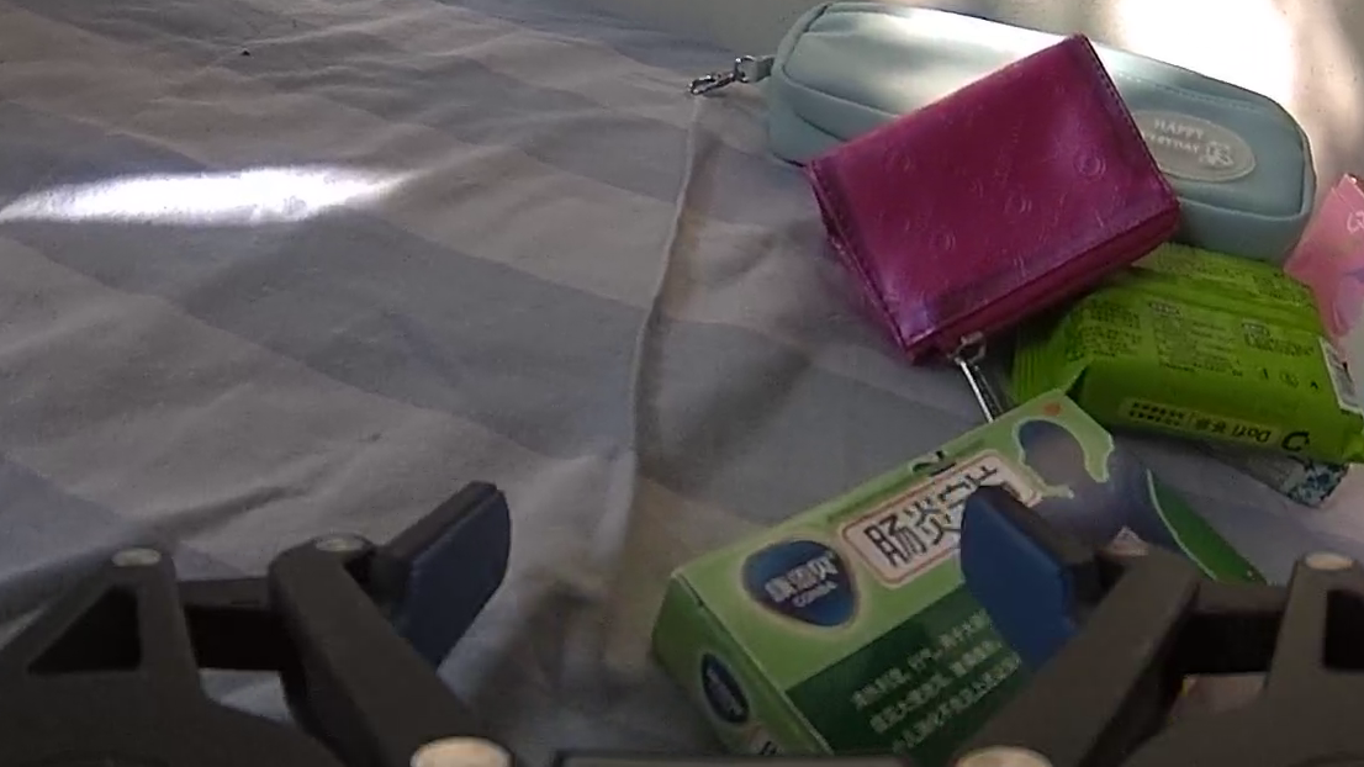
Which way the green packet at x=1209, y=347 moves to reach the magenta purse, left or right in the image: left.
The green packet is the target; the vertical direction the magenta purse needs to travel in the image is down.
